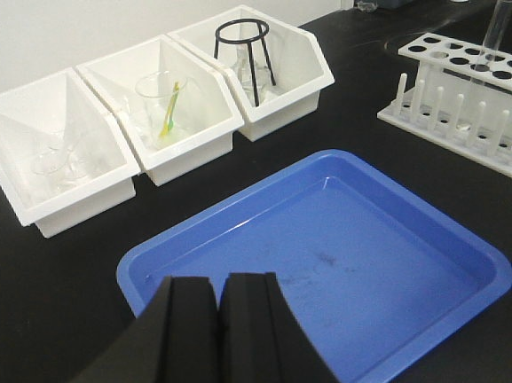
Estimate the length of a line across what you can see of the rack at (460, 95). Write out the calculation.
True size ≈ 14.2 cm
Edges: (444, 146), (477, 45)
Size in the image = √((477 − 444)² + (146 − 45)²) = 106 px
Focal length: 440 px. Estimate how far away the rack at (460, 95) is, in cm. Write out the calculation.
Depth = focal length × true size / size in the image = 440 × 14.2 / 106 = 58.9 cm
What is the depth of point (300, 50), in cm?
67.2
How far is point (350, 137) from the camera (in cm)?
64.0
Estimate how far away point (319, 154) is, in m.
0.571
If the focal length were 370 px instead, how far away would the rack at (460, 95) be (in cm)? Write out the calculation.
Depth = focal length × true size / size in the image = 370 × 14.2 / 106 = 49.6 cm
